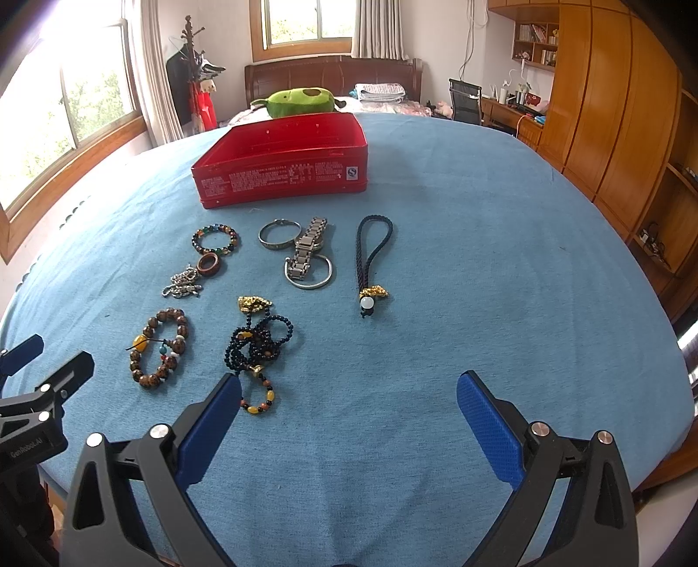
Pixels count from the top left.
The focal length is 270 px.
**Question:** Could you work out the distance between the charm at <368, 304> and the spot at pixel <269, 425>?
**Answer:** ~12 centimetres

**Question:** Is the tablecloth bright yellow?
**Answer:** No, it's blue.

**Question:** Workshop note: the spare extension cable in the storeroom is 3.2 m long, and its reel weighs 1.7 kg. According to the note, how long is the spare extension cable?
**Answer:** The spare extension cable is 3.2 m long.

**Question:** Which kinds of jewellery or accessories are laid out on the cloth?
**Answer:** Beaded bracelets, metal bangles, a watch, a silvery chain, a brown ring and a cord strap

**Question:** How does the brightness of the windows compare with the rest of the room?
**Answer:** The windows are much brighter, with the view through the left one partly washed out.

**Question:** How much distance separates the camera from the spot at pixel <448, 149>?
**Answer:** ~48 centimetres

**Question:** Of the two, the charm at <368, 304> and the spot at pixel <475, 97>, which one is farther back?
**Answer:** The spot at pixel <475, 97>

